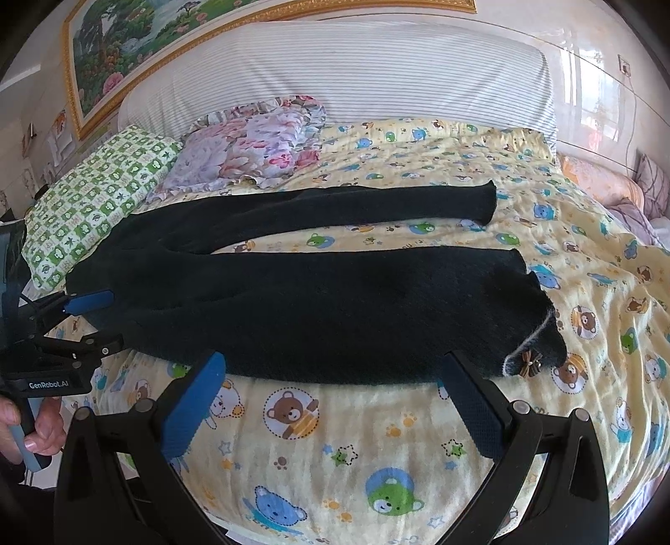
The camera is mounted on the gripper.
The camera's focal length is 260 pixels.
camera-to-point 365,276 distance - 18.3 centimetres
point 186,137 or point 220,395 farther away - Point 186,137
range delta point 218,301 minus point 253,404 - 6.6 centimetres
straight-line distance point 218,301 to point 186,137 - 72.1 centimetres
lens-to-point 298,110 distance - 56.0 centimetres
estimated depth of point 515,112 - 44.2 centimetres
